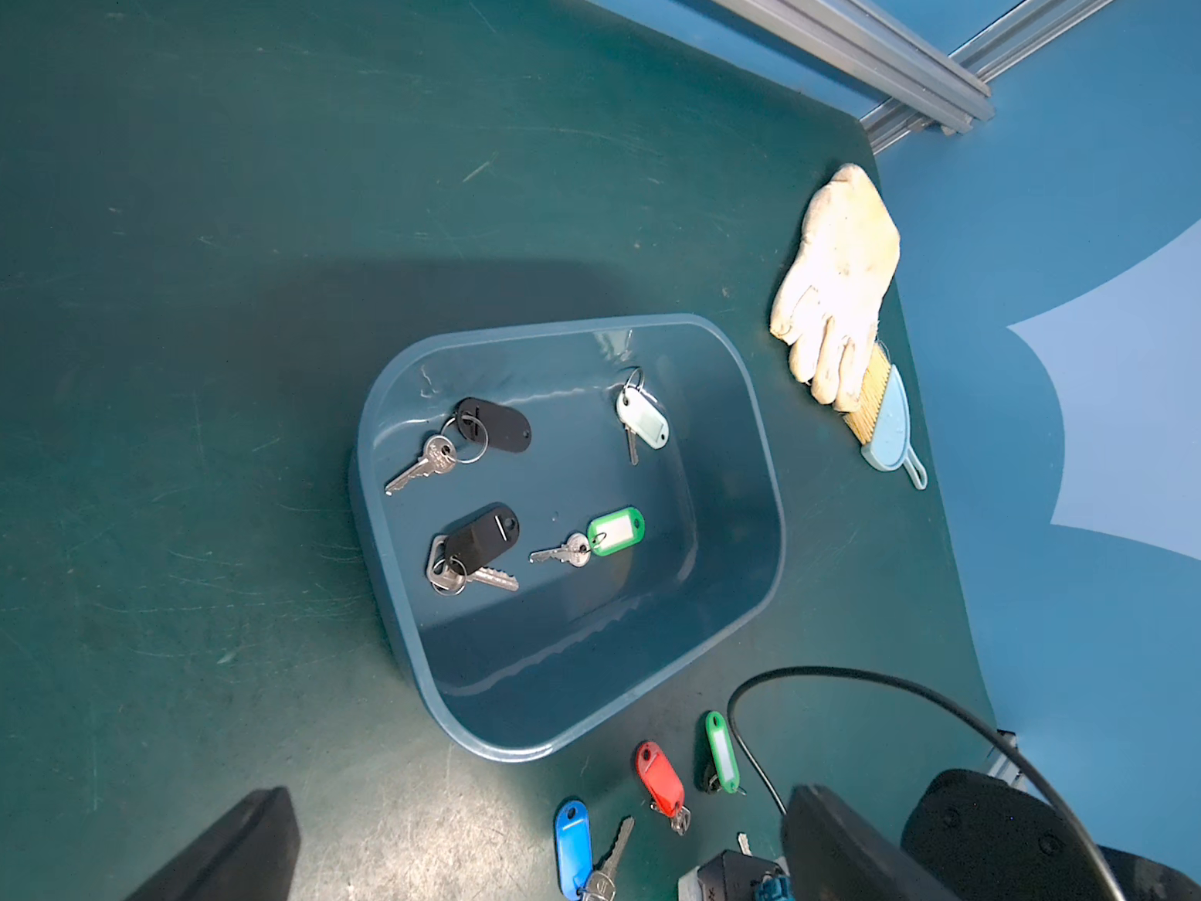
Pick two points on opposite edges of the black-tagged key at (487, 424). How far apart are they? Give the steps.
True span: about 4.4 cm
Edge pixels: (456, 415), (530, 436)
Span in pixels = sqrt((530 - 456)^2 + (436 - 415)^2) = 77 px
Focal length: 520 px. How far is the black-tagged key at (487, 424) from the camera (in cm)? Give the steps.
Depth = focal length * true span / span in pixels = 520 * 4.4 / 77 = 29.7 cm
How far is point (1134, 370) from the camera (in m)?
0.503
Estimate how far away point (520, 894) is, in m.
0.267
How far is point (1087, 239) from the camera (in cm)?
51.3
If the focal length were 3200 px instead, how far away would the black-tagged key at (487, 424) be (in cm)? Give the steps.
Depth = focal length * true span / span in pixels = 3200 * 4.4 / 77 = 182.9 cm
